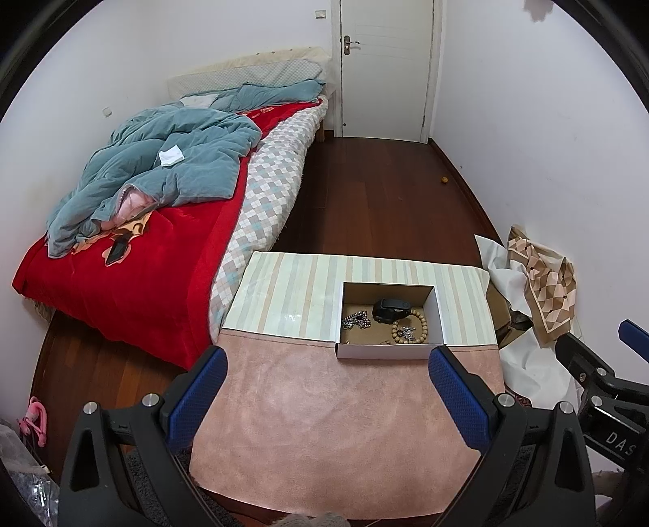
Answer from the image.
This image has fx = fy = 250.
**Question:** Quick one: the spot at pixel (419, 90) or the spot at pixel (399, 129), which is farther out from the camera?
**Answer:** the spot at pixel (399, 129)

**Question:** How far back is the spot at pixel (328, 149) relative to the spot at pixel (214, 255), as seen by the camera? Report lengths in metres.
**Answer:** about 1.49 m

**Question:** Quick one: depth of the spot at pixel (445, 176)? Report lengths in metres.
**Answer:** about 1.71 m

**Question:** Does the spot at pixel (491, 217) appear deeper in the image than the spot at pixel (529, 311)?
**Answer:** yep

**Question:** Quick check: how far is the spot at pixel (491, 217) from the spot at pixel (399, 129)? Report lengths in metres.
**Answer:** about 1.41 m

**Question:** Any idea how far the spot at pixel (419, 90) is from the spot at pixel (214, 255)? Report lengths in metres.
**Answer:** about 2.33 m

